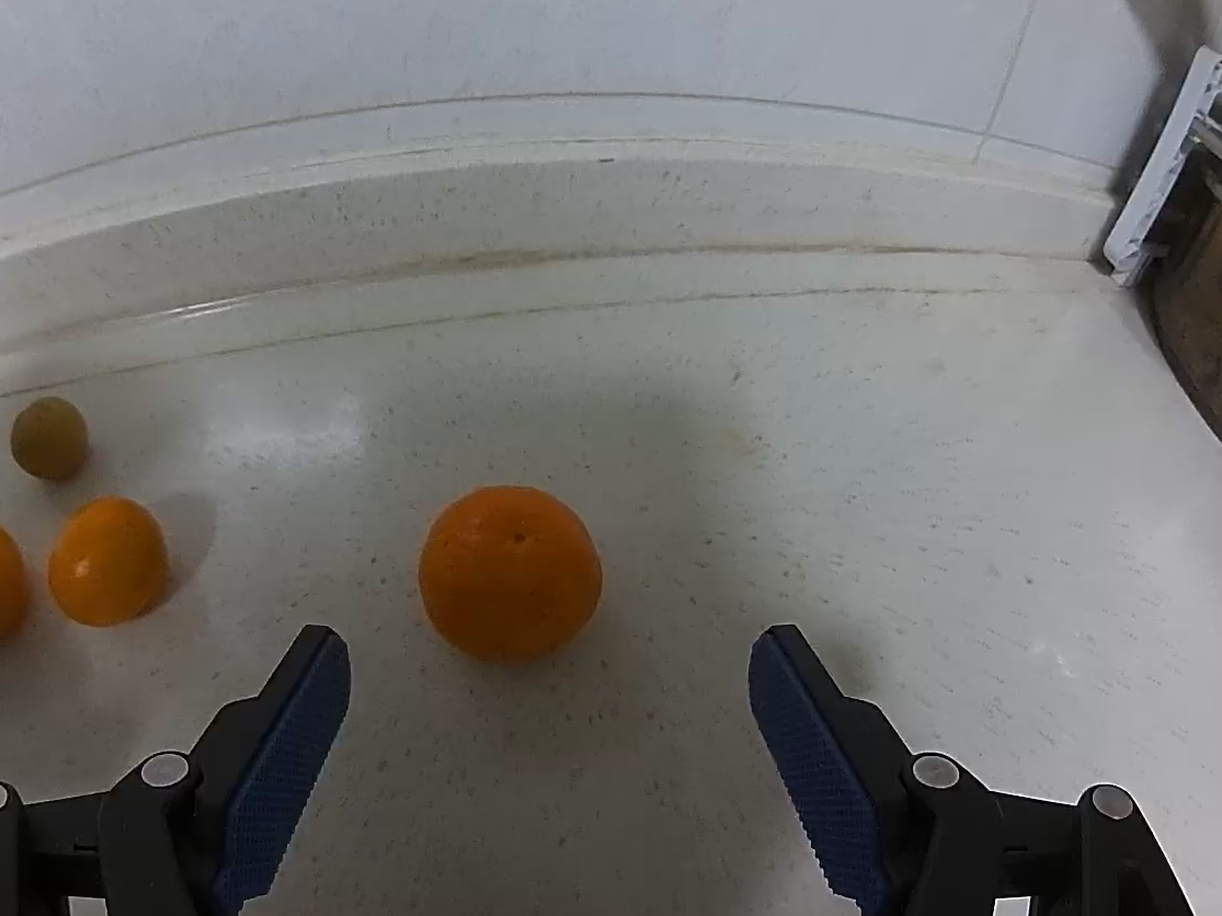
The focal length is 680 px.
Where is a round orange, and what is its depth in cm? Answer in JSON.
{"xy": [512, 563], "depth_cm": 13.5}
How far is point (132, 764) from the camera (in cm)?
12.7
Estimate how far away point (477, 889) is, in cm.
12.0
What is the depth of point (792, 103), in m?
0.23
